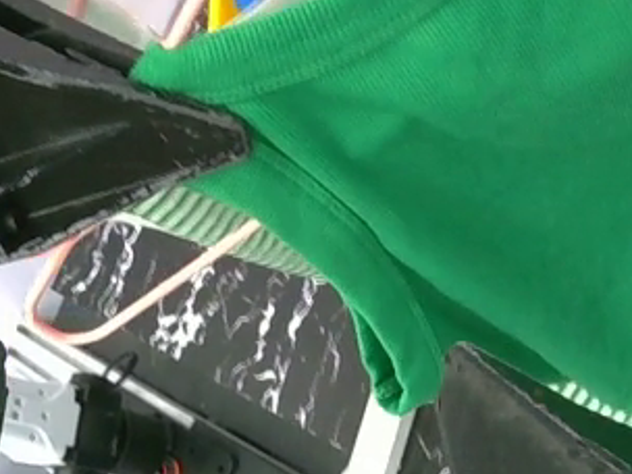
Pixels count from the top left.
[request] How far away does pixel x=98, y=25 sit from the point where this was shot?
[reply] 13.3 in.
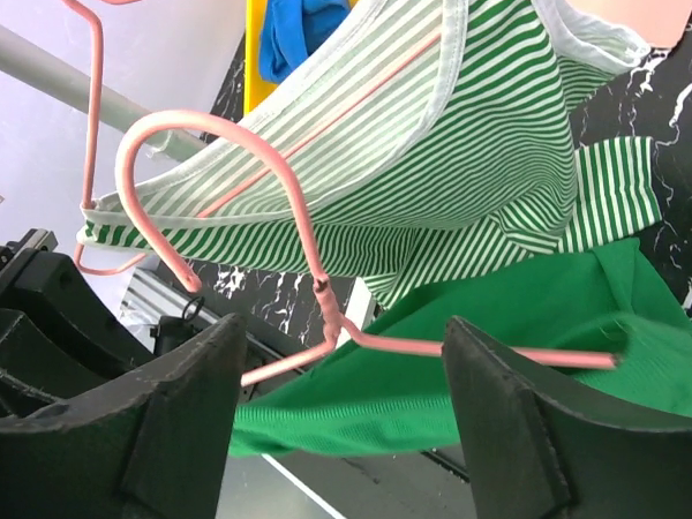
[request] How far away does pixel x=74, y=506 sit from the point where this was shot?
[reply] 2.4 in.
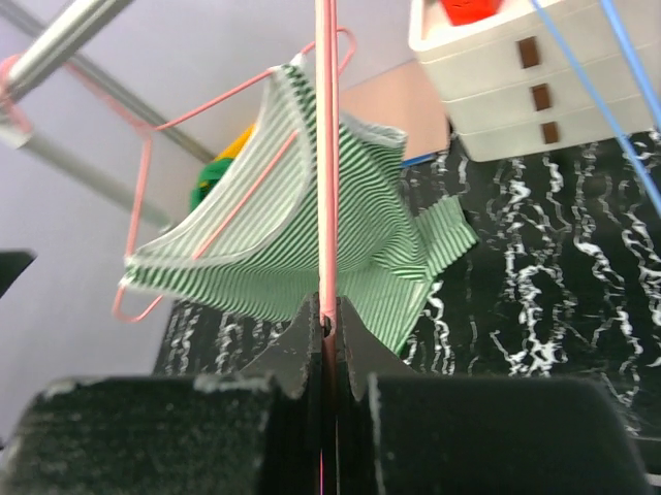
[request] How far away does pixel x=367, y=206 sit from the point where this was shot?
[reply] 21.6 in.
